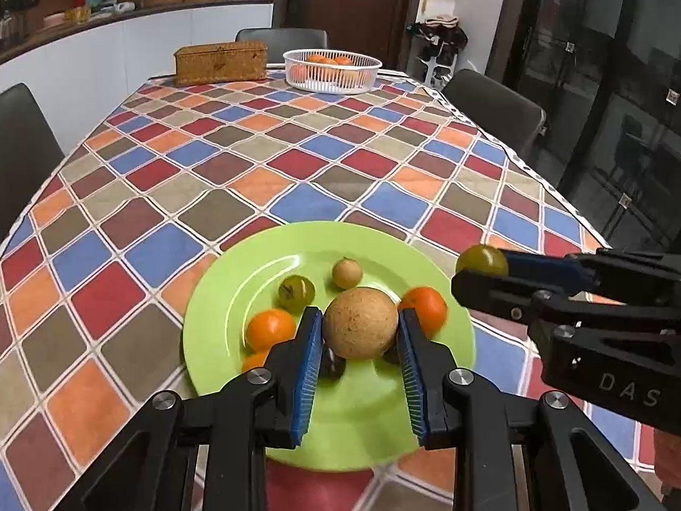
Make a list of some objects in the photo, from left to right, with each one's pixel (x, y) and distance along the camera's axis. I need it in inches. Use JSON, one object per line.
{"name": "brown wicker box", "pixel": [242, 60], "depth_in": 28.0}
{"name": "orange fruit", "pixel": [258, 359], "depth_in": 7.1}
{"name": "orange fruit", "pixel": [268, 328], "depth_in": 7.9}
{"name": "black chair", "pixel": [278, 41], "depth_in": 39.6}
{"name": "dark purple fruit", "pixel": [332, 366], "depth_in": 7.7}
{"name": "green plate", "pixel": [360, 420], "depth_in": 7.1}
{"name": "white plastic basket", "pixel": [360, 77], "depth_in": 28.6}
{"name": "small beige ball", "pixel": [361, 322], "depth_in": 4.1}
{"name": "orange fruit", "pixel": [431, 308], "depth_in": 8.8}
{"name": "black chair", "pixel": [515, 120], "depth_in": 24.3}

